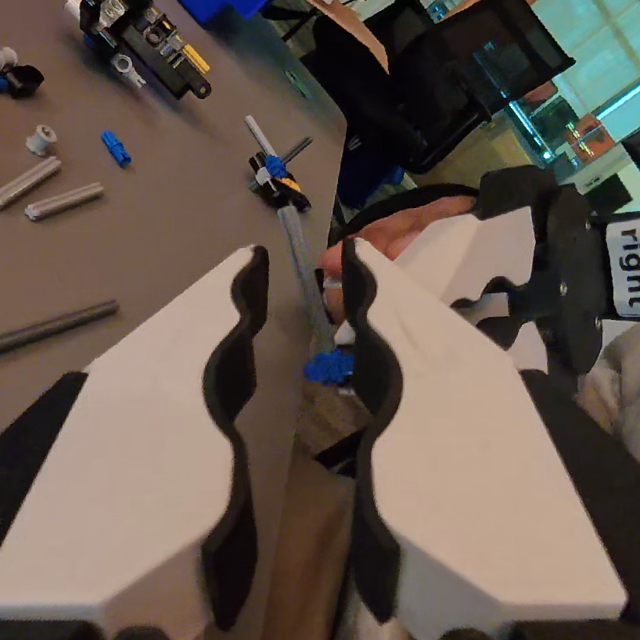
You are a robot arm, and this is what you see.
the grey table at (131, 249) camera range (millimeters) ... 223
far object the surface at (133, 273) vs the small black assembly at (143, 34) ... small black assembly at (143, 34)
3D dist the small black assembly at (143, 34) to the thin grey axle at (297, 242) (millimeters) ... 122
